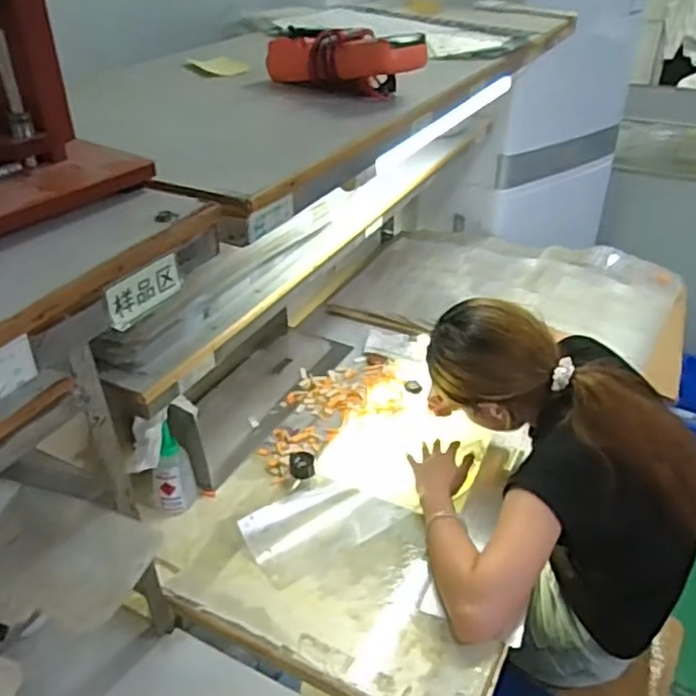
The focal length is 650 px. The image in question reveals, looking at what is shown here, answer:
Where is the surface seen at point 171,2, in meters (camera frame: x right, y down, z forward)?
(-0.318, -0.625, 1.179)

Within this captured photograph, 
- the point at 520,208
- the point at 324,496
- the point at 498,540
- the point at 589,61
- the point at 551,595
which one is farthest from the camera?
the point at 520,208

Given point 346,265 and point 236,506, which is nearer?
point 236,506

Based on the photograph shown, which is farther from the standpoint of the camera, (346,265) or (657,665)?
(346,265)

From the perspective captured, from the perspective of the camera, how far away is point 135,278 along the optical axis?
37.5cm

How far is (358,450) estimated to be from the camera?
3.666ft

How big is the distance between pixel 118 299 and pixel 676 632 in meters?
1.270

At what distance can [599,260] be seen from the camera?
5.247 feet

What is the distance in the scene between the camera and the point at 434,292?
1.539 metres

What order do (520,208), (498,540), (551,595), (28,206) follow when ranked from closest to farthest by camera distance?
(28,206) → (498,540) → (551,595) → (520,208)

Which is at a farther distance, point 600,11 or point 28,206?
point 600,11

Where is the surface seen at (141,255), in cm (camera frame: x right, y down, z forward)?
(-11.8, -5.3, 37.2)

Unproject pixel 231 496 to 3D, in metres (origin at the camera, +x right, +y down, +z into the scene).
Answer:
(-0.183, 0.233, 1.022)

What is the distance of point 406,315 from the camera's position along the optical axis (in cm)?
149.8

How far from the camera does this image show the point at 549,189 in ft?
6.605

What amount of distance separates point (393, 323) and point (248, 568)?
700mm

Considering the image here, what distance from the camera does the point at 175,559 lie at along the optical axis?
91.0 centimetres

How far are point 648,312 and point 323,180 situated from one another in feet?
4.393

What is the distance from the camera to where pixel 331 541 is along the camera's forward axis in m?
0.960

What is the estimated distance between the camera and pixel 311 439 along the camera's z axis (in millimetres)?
1142

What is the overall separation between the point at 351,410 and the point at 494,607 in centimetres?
47.4

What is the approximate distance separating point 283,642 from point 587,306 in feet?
3.311

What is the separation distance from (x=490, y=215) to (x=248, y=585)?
125.1 centimetres
